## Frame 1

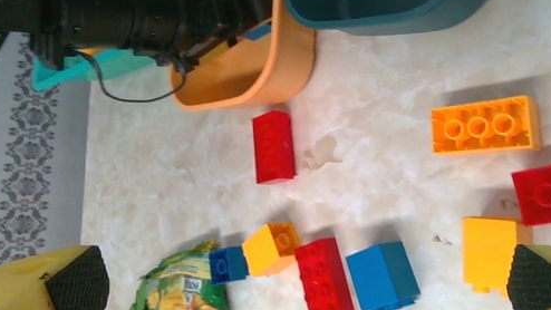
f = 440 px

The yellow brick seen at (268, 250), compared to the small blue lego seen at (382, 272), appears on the left side in the image.
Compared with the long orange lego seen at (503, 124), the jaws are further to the left in the image.
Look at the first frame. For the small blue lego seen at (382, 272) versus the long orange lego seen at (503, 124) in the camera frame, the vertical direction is down.
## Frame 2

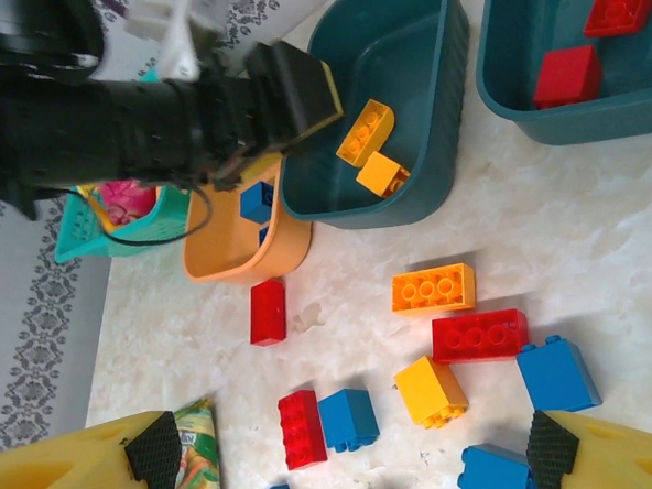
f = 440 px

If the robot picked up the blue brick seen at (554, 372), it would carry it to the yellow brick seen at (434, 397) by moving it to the left in the frame.
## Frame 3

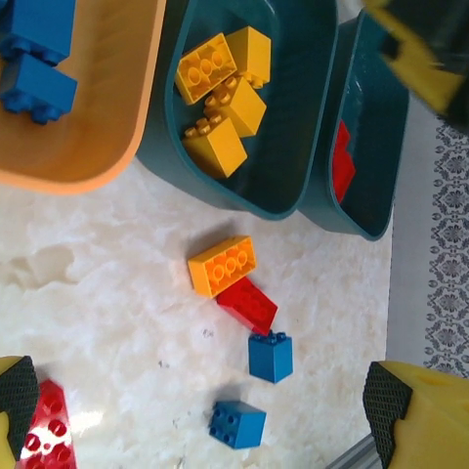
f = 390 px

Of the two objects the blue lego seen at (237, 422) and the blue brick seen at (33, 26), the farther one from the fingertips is the blue lego.
